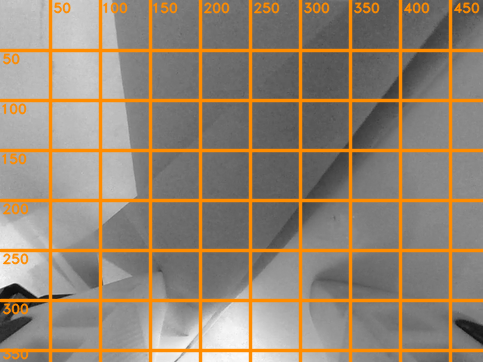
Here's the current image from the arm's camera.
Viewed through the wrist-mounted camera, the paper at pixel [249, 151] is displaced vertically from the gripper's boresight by 4.4 centimeters up.
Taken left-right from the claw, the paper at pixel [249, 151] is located 0.1 centimeters to the right.
